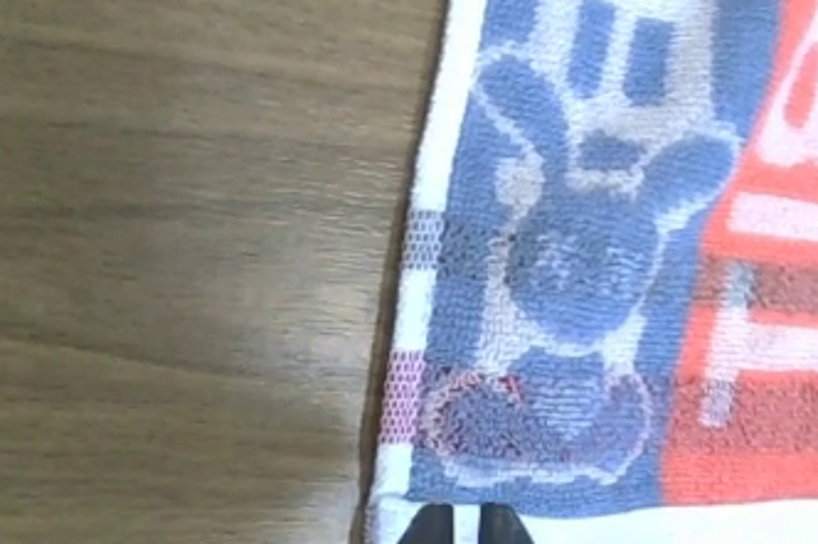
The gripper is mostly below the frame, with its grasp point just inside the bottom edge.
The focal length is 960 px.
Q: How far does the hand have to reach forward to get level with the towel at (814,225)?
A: 84mm
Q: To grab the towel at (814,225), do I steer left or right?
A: right
